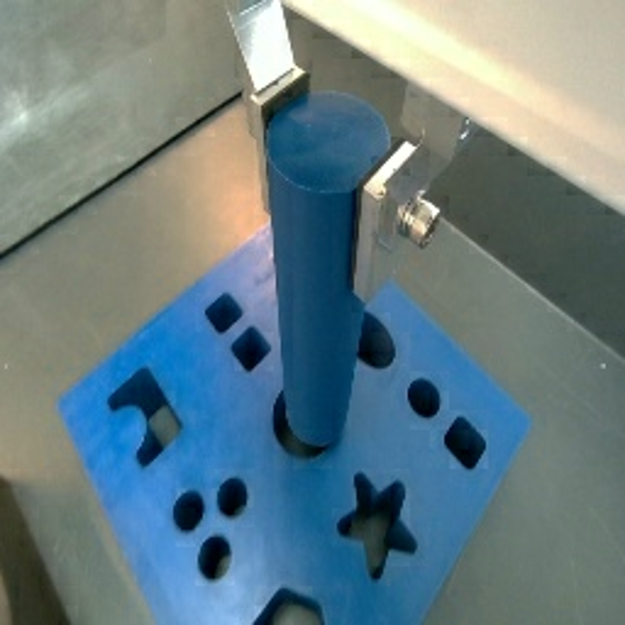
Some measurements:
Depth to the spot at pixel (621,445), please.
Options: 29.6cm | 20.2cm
29.6cm
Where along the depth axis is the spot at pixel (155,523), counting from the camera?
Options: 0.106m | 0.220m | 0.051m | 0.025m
0.220m
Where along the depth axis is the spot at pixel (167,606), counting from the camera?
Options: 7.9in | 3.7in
7.9in
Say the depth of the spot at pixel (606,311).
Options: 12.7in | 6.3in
12.7in
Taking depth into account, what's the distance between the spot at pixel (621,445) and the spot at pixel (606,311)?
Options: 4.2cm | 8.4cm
8.4cm
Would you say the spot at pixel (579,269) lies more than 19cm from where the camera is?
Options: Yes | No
Yes
